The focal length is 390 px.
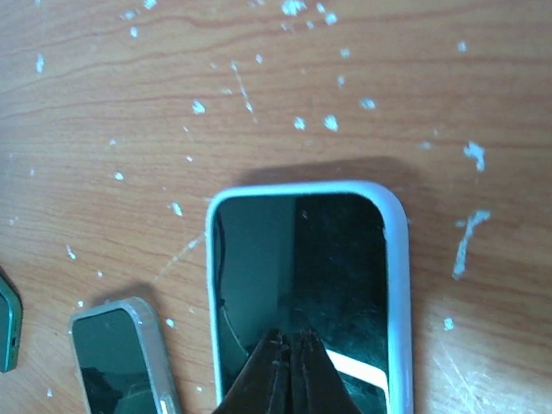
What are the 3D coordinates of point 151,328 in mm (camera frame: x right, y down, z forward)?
(-59, 58, 183)

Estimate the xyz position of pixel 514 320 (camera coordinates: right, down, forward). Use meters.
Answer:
(0.063, 0.030, 0.098)

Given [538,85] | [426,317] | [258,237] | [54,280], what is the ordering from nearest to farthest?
[538,85], [426,317], [258,237], [54,280]

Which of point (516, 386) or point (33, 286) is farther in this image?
point (33, 286)

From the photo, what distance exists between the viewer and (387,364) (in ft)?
0.347

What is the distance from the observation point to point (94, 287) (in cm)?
22.4

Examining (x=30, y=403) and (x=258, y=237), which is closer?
(x=258, y=237)

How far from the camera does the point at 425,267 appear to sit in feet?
0.364

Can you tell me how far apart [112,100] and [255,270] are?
128 millimetres

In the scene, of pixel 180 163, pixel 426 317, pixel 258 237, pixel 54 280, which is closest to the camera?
pixel 426 317

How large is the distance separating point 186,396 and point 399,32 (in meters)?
0.176

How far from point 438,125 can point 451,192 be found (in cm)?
1.9

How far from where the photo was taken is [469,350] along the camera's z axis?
0.105 metres

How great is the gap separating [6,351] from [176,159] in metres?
0.242

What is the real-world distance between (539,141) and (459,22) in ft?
0.125

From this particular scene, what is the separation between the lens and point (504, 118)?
0.317ft

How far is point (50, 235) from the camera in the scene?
0.253 metres

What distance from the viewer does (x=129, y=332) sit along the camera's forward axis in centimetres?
18.4

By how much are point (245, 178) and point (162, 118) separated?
5.7 centimetres

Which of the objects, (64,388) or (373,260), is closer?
(373,260)

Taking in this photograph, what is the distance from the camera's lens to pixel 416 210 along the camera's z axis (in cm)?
11.1

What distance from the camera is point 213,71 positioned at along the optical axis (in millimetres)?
156

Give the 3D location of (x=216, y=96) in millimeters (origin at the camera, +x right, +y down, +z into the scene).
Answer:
(-24, -44, 156)
